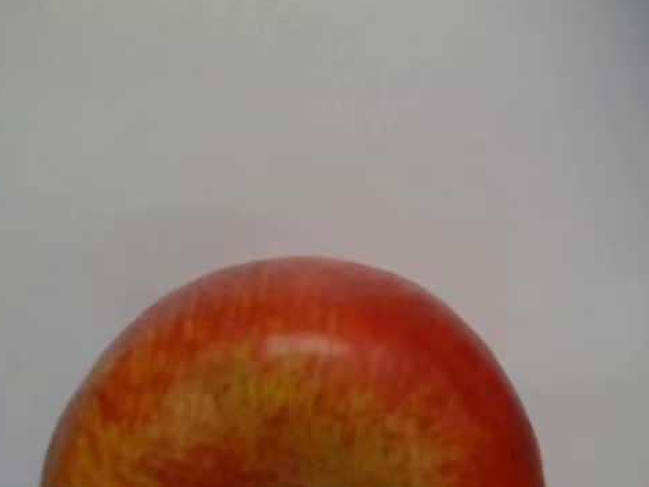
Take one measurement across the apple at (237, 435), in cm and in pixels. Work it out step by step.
Physical span ≈ 6.9 cm
Opposite edges: (55, 435), (533, 435)
Apparent span = 533 - 55 = 478 px
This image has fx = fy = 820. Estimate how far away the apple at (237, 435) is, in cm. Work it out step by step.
Distance = focal length · physical span / apparent span = 820 · 6.9 / 478 = 11.8 cm
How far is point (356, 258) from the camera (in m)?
0.17
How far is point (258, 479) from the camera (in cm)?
10.9
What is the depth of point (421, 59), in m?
0.17
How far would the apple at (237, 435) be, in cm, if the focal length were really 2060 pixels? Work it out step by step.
Distance = focal length · physical span / apparent span = 2060 · 6.9 / 478 = 29.7 cm
